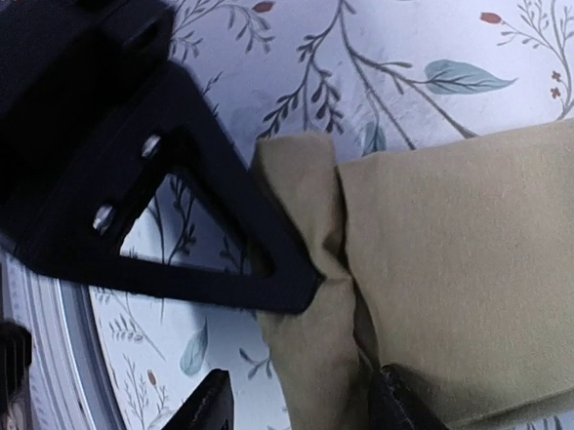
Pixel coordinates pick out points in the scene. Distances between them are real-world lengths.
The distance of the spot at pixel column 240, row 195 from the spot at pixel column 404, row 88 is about 0.068 m.
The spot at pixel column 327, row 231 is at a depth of 0.101 m.
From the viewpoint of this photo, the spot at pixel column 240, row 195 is 0.089 m away.
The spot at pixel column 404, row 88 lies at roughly 0.105 m from the camera.
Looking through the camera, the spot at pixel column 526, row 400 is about 0.069 m away.
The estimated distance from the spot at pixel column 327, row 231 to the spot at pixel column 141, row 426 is 0.157 m.
